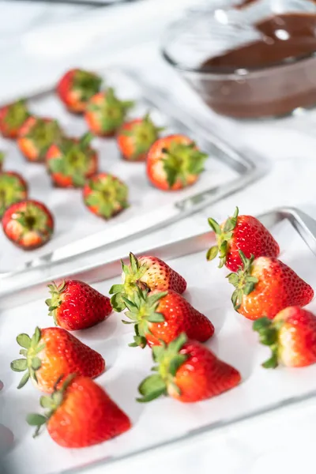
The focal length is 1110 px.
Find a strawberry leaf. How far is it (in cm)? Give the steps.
Location: (152, 388)
Edges: (137, 400), (162, 379)
Size in the image = sqrt((162 - 137)**2 + (400 - 379)**2) = 33 px
Real size ~ 1.6 cm
Distance from the camera = focal length * real size / size in the image = 1110 * 1.6 / 33 = 53.8 cm
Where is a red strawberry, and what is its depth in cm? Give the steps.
Location: (80, 415)
Edges: (28, 415), (129, 419)
Size in the image = sqrt((129 - 28)**2 + (419 - 415)**2) = 101 px
Real size ~ 4.8 cm
Distance from the camera = focal length * real size / size in the image = 1110 * 4.8 / 101 = 52.8 cm
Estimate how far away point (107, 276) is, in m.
0.644
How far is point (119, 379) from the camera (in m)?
0.564
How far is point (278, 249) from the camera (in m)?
0.627
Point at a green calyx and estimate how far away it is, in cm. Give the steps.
Location: (163, 370)
Edges: (146, 401), (183, 332)
Size in the image = sqrt((183 - 146)**2 + (401 - 332)**2) = 78 px
Real size ~ 3.7 cm
Distance from the camera = focal length * real size / size in the image = 1110 * 3.7 / 78 = 52.7 cm
